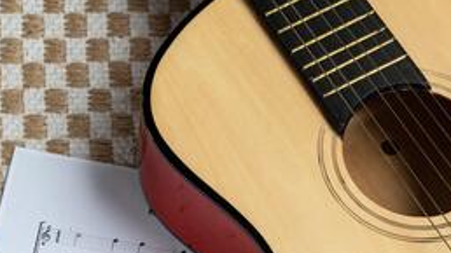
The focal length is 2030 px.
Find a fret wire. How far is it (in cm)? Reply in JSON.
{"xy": [353, 60], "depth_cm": 99.5}
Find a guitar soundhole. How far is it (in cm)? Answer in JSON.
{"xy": [415, 152], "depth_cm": 102.8}
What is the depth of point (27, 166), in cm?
107.4
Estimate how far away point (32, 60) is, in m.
1.100
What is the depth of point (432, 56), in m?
1.003
